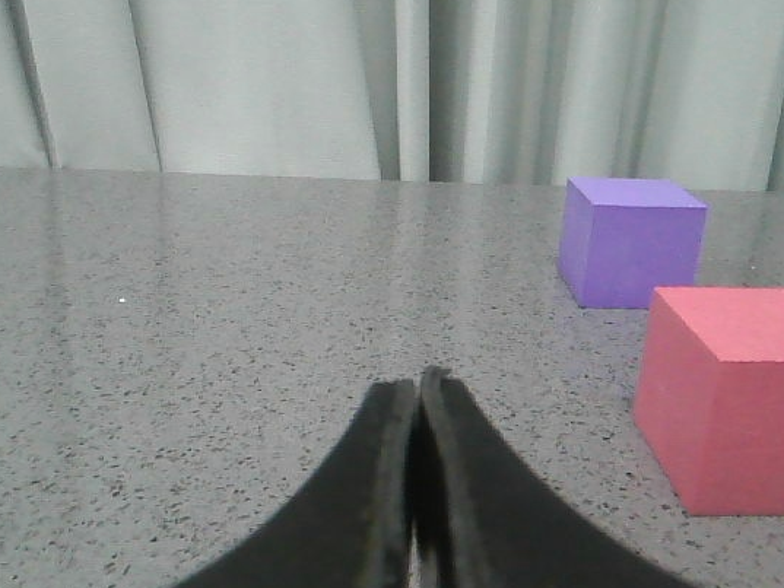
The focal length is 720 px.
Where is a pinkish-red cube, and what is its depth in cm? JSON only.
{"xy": [758, 401], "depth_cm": 22.8}
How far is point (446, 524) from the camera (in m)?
0.079
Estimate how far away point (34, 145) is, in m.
0.638
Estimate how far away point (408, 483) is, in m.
0.095
